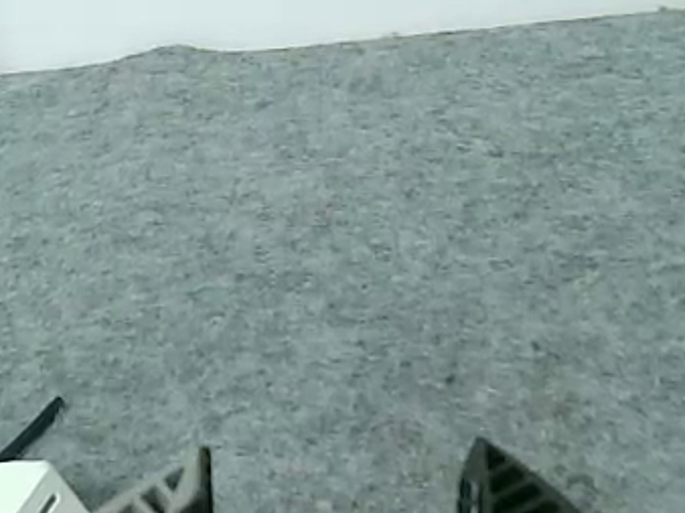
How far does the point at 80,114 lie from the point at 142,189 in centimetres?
7.5

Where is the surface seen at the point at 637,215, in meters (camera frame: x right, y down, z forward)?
(0.105, -0.014, 0.332)

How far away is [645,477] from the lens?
246 millimetres

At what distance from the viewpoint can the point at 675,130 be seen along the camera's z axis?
0.371m

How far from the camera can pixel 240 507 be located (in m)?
0.246

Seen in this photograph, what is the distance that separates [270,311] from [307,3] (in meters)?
0.192

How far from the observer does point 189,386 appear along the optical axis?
0.929ft

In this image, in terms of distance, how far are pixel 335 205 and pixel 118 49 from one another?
0.560 ft

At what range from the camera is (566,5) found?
1.455 ft

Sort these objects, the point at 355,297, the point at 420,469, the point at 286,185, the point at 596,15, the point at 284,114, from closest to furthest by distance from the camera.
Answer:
1. the point at 420,469
2. the point at 355,297
3. the point at 286,185
4. the point at 284,114
5. the point at 596,15

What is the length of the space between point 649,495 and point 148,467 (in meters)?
0.138

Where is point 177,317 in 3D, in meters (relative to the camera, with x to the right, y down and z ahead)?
(-0.056, 0.021, 0.308)

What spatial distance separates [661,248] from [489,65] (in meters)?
0.139

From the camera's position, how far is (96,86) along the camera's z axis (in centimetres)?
43.7

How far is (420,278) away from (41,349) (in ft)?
0.428

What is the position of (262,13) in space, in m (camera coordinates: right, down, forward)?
(-0.038, -0.115, 0.443)

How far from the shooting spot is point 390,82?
0.418 m

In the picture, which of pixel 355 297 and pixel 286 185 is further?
pixel 286 185

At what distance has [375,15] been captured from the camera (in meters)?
0.445

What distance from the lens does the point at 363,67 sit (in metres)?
0.429

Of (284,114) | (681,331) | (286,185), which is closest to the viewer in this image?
(681,331)

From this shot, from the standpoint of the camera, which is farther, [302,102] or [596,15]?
[596,15]
